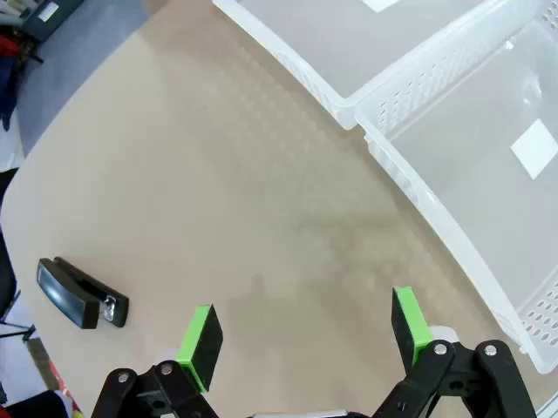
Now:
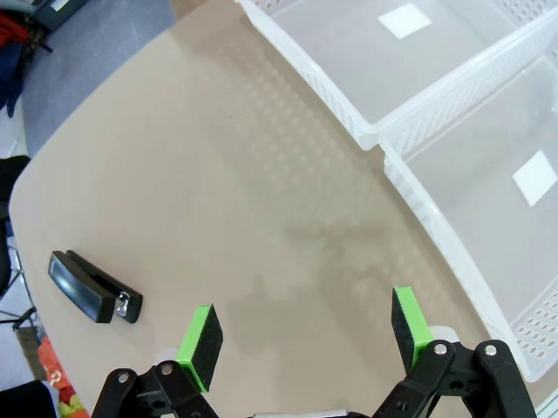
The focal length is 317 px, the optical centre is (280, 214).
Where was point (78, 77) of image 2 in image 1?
[70, 85]
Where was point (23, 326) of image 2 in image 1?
[32, 338]
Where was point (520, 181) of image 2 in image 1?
[520, 152]
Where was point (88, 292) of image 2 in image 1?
[72, 297]
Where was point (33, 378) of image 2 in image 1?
[46, 388]
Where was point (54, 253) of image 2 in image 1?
[41, 261]
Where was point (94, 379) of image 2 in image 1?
[91, 386]
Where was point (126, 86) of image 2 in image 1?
[103, 87]
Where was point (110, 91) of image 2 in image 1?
[88, 93]
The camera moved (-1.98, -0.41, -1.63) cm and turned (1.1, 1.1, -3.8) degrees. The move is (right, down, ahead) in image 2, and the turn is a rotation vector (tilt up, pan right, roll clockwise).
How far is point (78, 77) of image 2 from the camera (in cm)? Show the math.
Match in image 1: (70, 85)
Lens distortion: too large to triangulate
Depth by eye: about 158.4 cm
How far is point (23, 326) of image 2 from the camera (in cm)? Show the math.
Match in image 1: (32, 338)
Lens distortion: too large to triangulate
Depth by eye: about 116.9 cm
